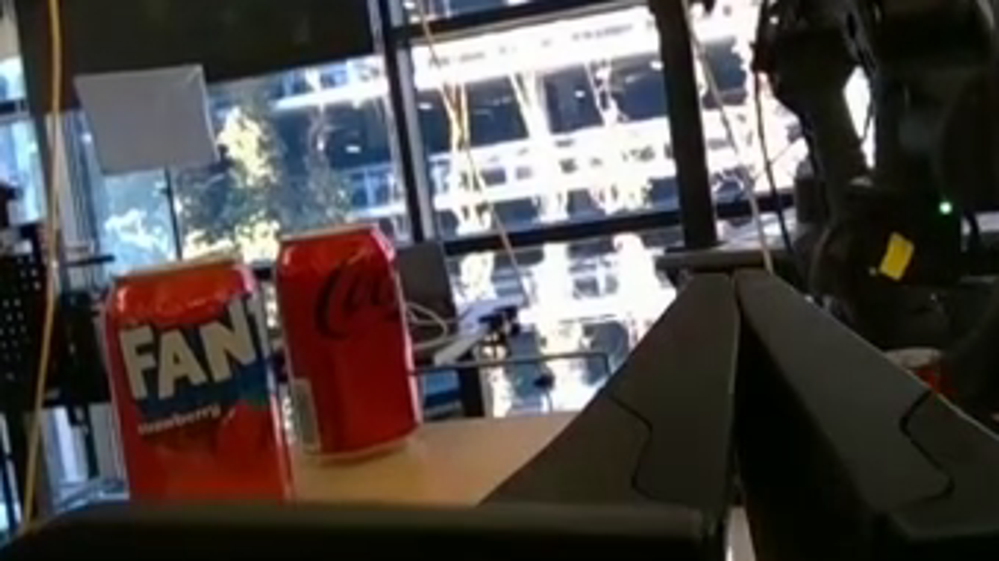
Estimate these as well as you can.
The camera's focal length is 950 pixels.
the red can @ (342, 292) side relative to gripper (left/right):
Left
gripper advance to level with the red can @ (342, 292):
0.353 m
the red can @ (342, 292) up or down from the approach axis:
Down
